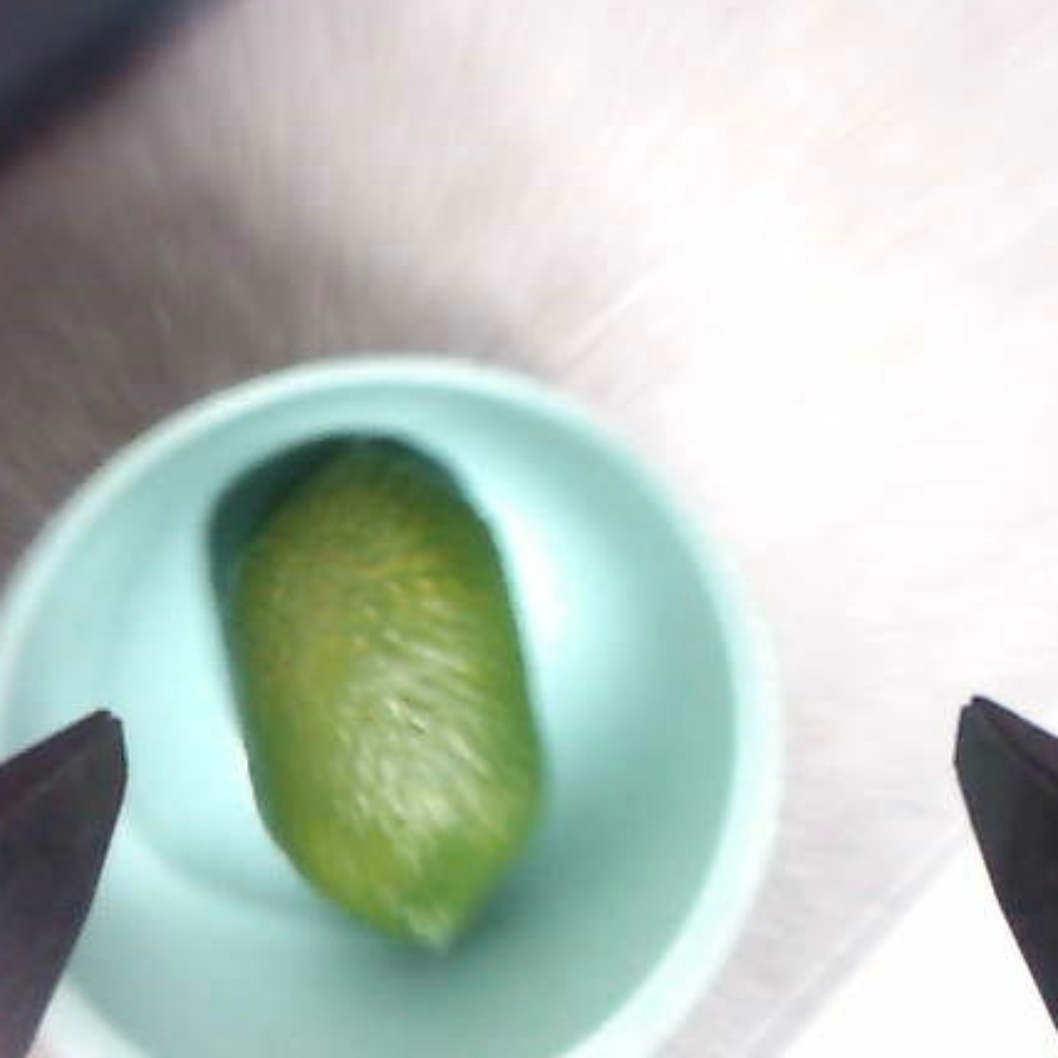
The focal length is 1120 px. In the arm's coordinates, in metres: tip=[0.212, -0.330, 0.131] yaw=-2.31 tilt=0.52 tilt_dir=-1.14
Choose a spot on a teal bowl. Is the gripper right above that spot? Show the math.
Teal bowl: at (680, 804)
Going straight down, the gripper lands at: (469, 690)
Gap right in the image ≈ 0.037 m
Gap up in the image ≈ -0.020 m
Image right, in the arm's axes = (cos(yaw), sin(yaw)) = (cos(-2.31), sin(-2.31)) = (-0.674, -0.739)
Image up, in the arm's axes = (-sin(yaw), cos(yaw)) = (0.739, -0.674)
Move = gap right × image right + gap up × image up = 0.037 × (-0.674, -0.739) + (-0.020) × (0.739, -0.674) = (-0.040, -0.014) m
Goal = tip + move = (0.212, -0.330) + (-0.040, -0.014) = (0.172, -0.344) m
Length of the move = √((-0.040)² + (-0.014)²) = 0.042 m
Lined up (within 0.02 m)? 0.042 ≥ 0.02, so no
